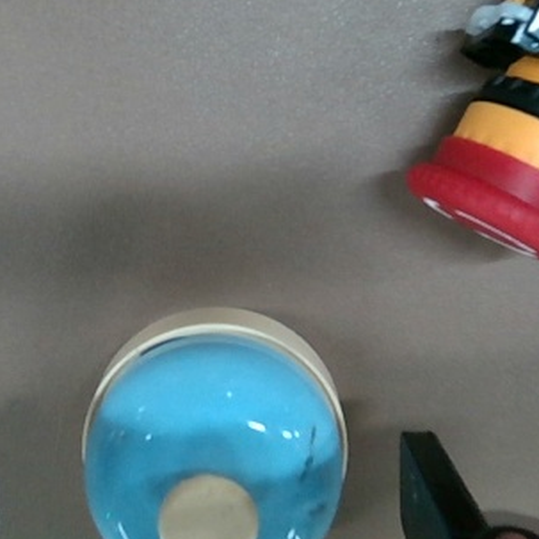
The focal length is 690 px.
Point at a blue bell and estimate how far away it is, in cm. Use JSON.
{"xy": [216, 477], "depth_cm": 13.3}
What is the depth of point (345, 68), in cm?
16.3
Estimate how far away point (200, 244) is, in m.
0.169
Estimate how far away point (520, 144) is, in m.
0.135
